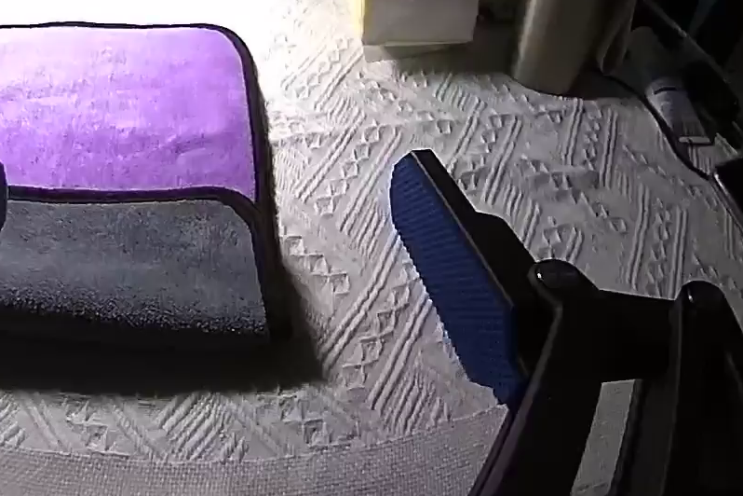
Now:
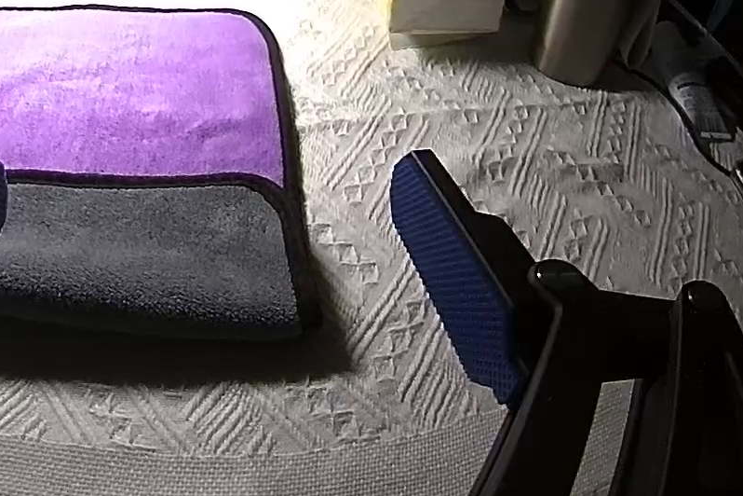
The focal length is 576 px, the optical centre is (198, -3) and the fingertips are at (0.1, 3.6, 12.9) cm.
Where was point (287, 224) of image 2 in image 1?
[258, 236]
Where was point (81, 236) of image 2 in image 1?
[56, 250]
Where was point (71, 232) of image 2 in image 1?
[46, 246]
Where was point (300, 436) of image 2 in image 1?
[271, 443]
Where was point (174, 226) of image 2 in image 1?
[147, 239]
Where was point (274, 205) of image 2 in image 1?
[245, 218]
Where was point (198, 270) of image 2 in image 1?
[170, 283]
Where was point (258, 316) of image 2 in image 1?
[228, 327]
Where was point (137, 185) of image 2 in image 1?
[111, 199]
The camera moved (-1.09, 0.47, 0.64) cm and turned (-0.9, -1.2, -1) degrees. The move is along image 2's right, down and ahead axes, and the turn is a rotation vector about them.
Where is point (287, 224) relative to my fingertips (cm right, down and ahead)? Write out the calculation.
Match in image 1: (258, 236)
Lens distortion: too large to triangulate
Estimated depth ≈ 27.4 cm
Right of the camera ≈ 4.5 cm
Down from the camera ≈ 11.5 cm
Offset = (right, down, depth) - fingertips = (4.5, 11.5, 27.4) - (0.1, 3.6, 12.9) = (4.4, 7.9, 14.5) cm
If I closed now, would that point be between the fingertips? no
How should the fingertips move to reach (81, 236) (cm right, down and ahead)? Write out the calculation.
Match in image 1: (56, 250)
Lens distortion: too large to triangulate
Estimated depth ≈ 27.2 cm
Right of the camera ≈ -6.0 cm
Down from the camera ≈ 12.2 cm
Offset = (right, down, depth) - fingertips = (-6.0, 12.2, 27.2) - (0.1, 3.6, 12.9) = (-6.1, 8.6, 14.3) cm
If I closed now, would that point be between the fingertips? no
